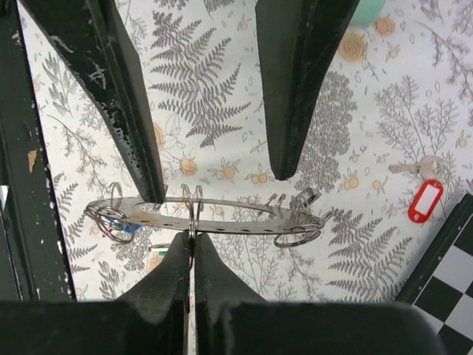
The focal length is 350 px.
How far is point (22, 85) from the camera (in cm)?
38.8
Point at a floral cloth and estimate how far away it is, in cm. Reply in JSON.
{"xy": [424, 96], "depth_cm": 35.9}
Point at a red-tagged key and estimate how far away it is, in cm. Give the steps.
Position in the image: (426, 200)
Endpoints: (414, 221), (437, 181)
Size in the image = sqrt((437 - 414)^2 + (221 - 181)^2) = 46 px
True size: about 4.8 cm
Distance from the camera = focal length * true size / size in the image = 350 * 4.8 / 46 = 36.5 cm
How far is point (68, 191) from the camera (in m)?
0.390
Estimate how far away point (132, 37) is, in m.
0.378
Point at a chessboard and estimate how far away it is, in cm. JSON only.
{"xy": [466, 289], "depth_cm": 34.4}
